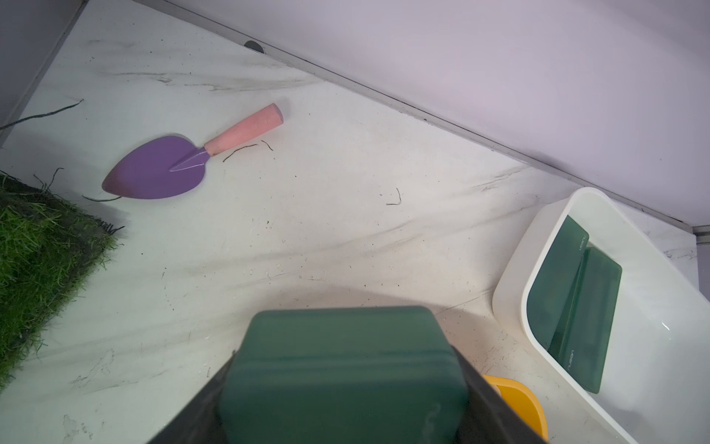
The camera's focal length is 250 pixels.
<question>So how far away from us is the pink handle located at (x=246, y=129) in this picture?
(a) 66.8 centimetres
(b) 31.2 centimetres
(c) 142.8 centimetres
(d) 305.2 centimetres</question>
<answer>b</answer>
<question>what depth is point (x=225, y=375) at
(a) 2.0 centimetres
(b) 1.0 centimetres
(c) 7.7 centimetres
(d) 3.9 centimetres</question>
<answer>c</answer>
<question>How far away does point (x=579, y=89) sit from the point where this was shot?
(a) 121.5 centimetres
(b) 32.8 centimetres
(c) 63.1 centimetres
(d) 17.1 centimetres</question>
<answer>b</answer>
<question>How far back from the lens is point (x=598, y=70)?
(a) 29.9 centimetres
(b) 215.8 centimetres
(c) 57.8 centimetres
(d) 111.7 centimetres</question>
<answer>a</answer>
